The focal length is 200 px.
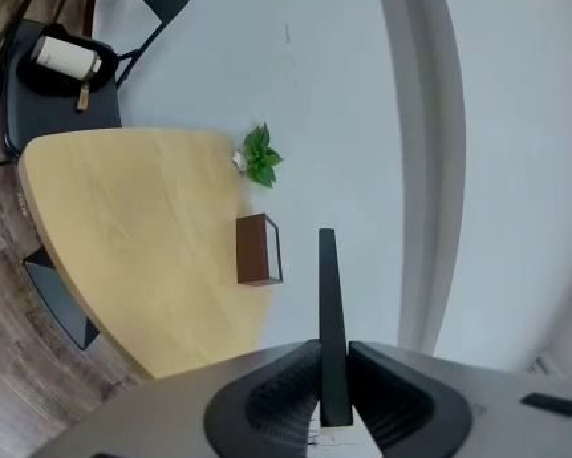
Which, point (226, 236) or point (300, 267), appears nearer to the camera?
point (226, 236)

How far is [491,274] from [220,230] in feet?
3.830

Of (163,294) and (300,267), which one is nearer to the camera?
(163,294)

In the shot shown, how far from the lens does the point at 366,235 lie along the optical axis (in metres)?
0.825

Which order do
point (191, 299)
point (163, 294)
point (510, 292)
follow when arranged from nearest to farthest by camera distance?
point (163, 294) < point (191, 299) < point (510, 292)

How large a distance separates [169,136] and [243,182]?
1.283ft

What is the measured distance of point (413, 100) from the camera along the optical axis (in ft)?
1.973

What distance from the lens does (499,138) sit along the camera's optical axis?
0.438 metres

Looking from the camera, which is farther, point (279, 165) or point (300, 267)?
point (300, 267)

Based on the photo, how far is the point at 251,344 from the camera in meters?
0.588

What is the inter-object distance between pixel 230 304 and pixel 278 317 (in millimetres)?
590

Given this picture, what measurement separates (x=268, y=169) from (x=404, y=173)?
0.537m

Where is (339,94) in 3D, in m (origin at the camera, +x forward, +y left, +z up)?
(0.646, -0.171, 0.494)

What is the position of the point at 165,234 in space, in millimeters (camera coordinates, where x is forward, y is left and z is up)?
(377, 233, -8)

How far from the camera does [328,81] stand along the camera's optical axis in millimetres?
635

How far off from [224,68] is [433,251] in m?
1.209

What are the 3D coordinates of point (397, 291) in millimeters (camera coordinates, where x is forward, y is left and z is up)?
(916, -579, -332)

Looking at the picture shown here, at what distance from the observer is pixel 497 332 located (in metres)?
0.760

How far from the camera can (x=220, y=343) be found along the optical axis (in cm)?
45.4

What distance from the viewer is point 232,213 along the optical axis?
0.673 m

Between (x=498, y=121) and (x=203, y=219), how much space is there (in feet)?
3.301

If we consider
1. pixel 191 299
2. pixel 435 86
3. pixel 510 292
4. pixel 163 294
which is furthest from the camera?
pixel 510 292

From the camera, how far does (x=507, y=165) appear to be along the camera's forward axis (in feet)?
1.511
